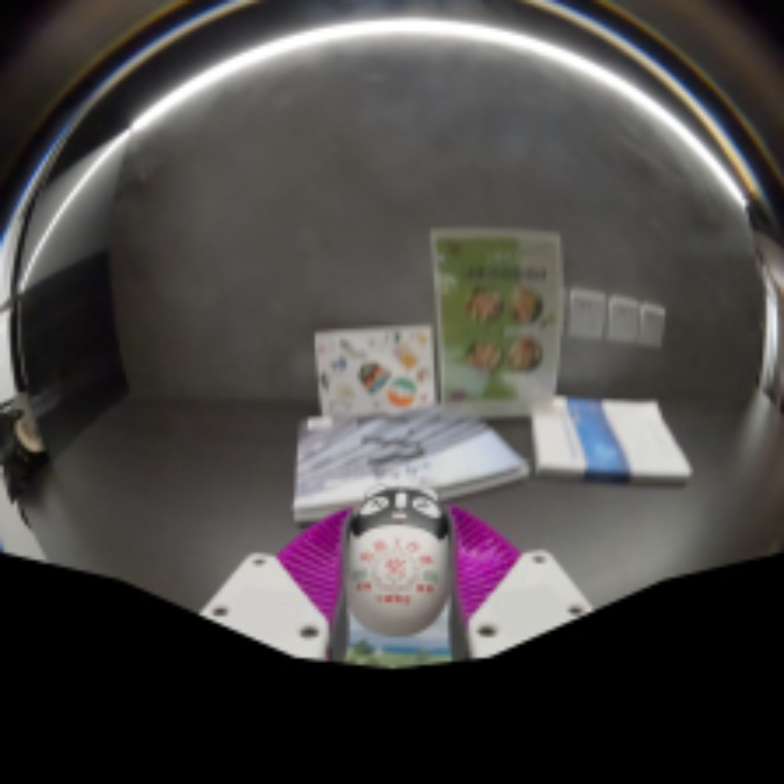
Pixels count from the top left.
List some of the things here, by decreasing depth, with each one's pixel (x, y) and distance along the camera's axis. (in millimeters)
white patterned card: [362, 372], 548 mm
white wall switch: [586, 309], 501 mm
white wall switch: [624, 316], 495 mm
gray magazine: [341, 463], 413 mm
white and blue book: [586, 439], 412 mm

